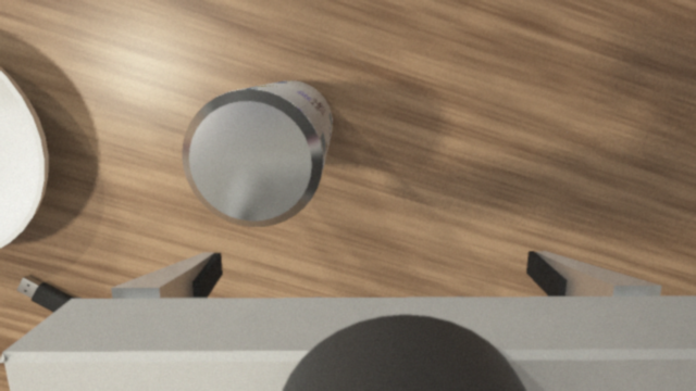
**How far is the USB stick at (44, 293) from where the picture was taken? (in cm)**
~31.8cm

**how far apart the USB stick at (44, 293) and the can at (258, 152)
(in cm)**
~25.3cm

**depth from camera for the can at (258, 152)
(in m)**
~0.164m

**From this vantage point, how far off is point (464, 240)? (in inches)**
~12.5in

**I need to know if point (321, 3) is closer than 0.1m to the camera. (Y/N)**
N

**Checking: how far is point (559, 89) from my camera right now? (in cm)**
~29.0cm

